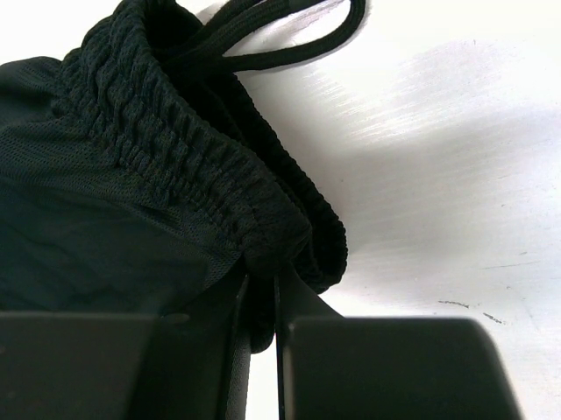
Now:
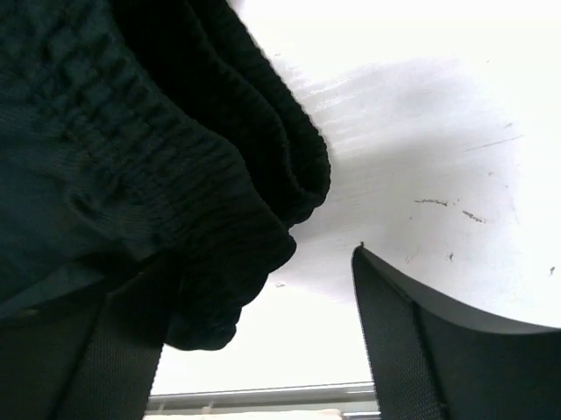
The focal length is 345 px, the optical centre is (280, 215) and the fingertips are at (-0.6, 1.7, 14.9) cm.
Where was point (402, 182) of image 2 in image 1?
[427, 286]
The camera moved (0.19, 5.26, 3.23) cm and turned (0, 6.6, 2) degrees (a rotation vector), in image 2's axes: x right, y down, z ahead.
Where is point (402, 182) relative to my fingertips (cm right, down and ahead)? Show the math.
Same point in image 1: (427, 286)
Lens distortion: small
Corrected for the turn = (427, 286) rotated by (0, -6.6, -2) degrees = (384, 279)
Shift in y = 279 - 182 = 97 px
Pixels from centre = 279 - 215 = 64 px
Depth = (focal length · move down - pixels from centre · move ahead) / shift = (345 · 5.26 - 64 · 3.23) / 97 = (1814.7 - 206.72) / 97 = 1607.98 / 97 = 16.6 cm
Right of the camera = (x - centre x) · depth / focal length = (402 - 280) · 16.6 / 345 = 5.9 cm
Down from the camera = (y - centre y) · depth / focal length = (182 - 215) · 16.6 / 345 = -1.6 cm
Offset = (right, down, depth) - fingertips = (5.9, -1.6, 16.6) - (-0.6, 1.7, 14.9) = (6.5, -3.3, 1.7) cm
Between the fingers? no
